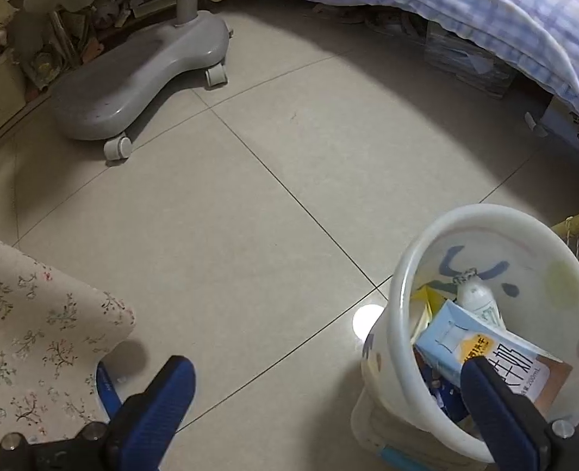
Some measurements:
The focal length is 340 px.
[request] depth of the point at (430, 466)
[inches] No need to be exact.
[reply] The depth is 11 inches.
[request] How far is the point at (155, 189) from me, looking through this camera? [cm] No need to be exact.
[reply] Maybe 65 centimetres.
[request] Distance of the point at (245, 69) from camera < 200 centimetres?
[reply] yes
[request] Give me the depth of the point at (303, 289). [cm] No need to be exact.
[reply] Around 52 centimetres.
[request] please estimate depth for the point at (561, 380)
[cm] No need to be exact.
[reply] Roughly 15 centimetres.
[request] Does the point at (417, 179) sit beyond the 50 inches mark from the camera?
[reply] no
